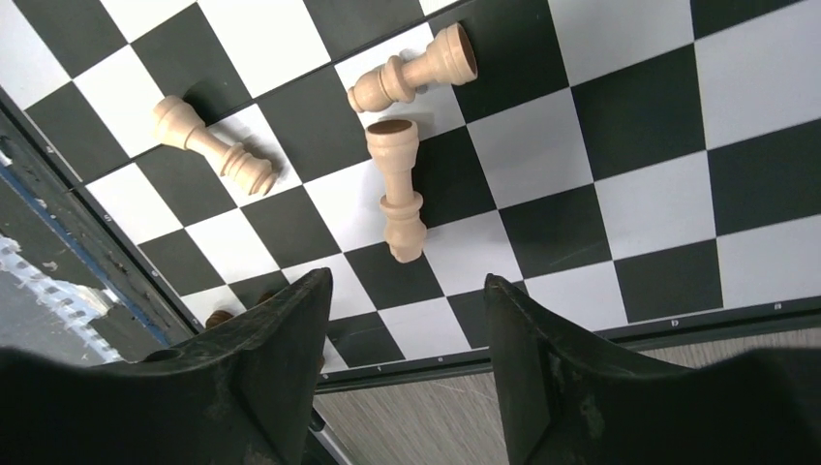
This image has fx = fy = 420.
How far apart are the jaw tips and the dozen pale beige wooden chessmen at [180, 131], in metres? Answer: About 0.099 m.
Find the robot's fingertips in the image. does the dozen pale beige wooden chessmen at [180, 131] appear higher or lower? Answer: Higher.
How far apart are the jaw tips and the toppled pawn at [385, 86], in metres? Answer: About 0.066 m.
